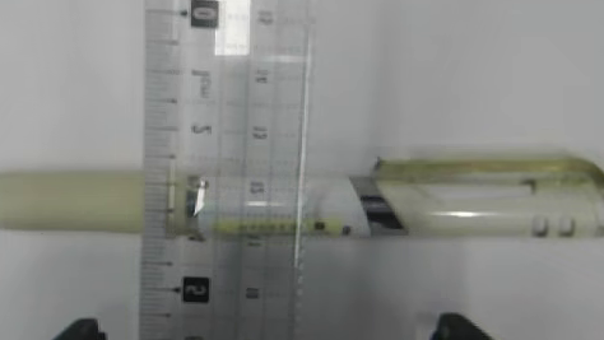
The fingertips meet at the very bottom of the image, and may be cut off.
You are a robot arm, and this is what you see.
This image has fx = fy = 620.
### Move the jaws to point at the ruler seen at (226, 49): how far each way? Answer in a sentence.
Translate 0.6 cm to the left and 5.2 cm up.

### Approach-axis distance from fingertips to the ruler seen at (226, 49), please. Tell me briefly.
Around 1.4 cm forward.

